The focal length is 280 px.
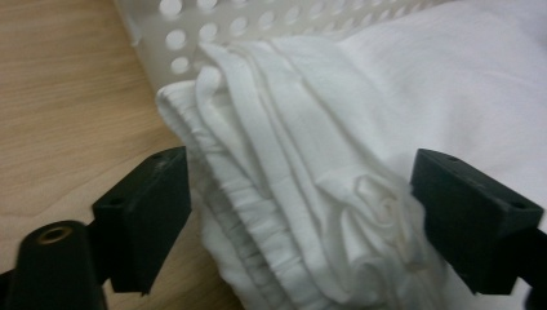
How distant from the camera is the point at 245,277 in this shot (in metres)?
0.086

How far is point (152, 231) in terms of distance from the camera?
2.76 inches

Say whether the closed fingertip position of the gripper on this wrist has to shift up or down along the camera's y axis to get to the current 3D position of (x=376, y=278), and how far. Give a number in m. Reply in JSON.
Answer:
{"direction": "down", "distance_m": 0.026}

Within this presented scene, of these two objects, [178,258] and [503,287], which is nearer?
[503,287]

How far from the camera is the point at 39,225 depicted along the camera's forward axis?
0.413ft

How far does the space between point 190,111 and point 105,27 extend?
14.8 cm

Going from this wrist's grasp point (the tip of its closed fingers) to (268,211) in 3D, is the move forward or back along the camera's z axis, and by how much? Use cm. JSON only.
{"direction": "back", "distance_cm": 3.1}

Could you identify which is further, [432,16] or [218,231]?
[432,16]

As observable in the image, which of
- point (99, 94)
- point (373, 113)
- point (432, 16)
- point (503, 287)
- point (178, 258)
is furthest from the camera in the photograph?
point (432, 16)

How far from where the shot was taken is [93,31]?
0.185 m

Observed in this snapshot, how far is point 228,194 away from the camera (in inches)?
3.30

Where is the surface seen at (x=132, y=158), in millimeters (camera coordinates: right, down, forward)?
(-75, 2, 147)

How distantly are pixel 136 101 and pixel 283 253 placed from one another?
134mm

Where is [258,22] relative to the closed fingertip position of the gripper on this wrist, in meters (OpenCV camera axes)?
(-0.017, -0.072, 0.022)

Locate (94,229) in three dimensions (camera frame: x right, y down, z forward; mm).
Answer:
(-39, 16, 61)

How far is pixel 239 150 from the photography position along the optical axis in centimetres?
8.5

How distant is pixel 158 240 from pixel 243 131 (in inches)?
1.53

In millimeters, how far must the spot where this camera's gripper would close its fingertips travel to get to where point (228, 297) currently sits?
63

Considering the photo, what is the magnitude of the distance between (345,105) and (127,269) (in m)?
0.081

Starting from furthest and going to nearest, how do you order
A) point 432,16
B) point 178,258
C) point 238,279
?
point 432,16 → point 178,258 → point 238,279

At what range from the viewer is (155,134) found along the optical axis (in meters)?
0.155

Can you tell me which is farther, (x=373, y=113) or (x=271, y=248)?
(x=373, y=113)

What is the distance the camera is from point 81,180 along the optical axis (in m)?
0.138

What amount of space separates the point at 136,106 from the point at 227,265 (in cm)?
11.8

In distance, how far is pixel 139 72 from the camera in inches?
6.86

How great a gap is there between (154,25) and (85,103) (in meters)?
0.080

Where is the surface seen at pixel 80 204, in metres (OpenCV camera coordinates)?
(-0.092, 0.024, 0.133)
